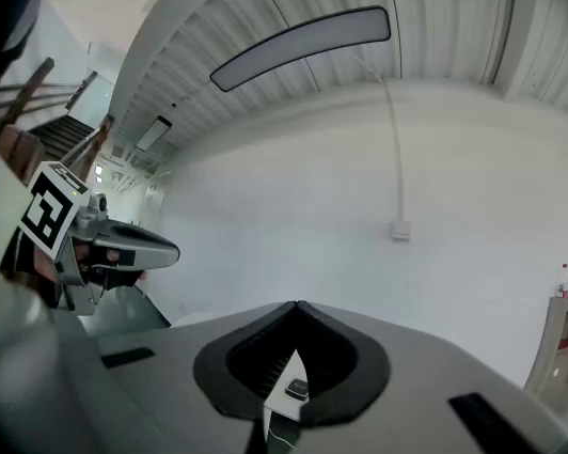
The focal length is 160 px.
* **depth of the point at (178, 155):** 98 in
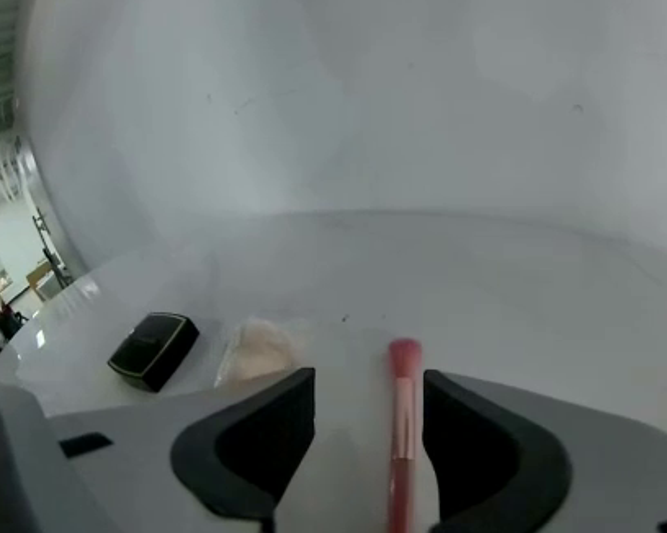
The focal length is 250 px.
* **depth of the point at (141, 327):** 8 in
